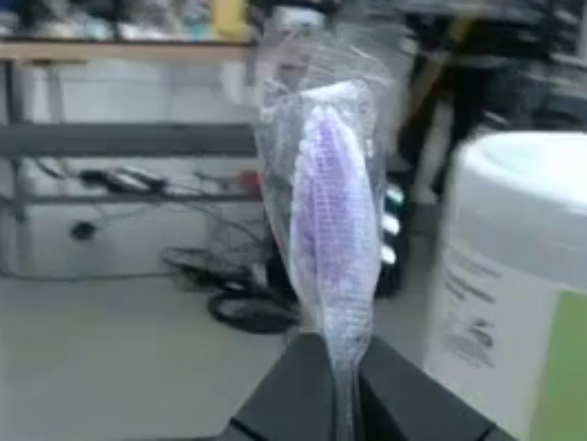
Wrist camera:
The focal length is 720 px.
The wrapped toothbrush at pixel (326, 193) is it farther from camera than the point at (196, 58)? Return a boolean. False
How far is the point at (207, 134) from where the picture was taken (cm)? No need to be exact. 260 centimetres.
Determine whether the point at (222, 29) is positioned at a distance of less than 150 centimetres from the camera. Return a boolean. False
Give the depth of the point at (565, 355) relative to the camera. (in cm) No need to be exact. 25 centimetres.
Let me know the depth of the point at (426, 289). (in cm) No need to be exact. 274 centimetres.
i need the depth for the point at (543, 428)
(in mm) 258 millimetres.
